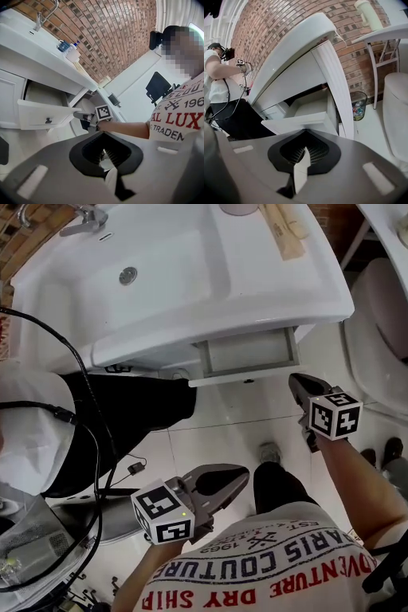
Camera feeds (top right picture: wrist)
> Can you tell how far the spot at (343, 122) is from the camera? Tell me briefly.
0.24 meters, roughly.
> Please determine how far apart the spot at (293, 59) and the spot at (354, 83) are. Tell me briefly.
0.70 meters
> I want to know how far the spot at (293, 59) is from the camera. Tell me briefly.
0.13 meters, roughly.
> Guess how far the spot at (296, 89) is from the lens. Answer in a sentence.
That's 0.21 meters.
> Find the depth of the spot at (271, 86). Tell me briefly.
Around 0.22 meters.
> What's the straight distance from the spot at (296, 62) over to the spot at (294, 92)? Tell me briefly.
Around 0.11 meters.
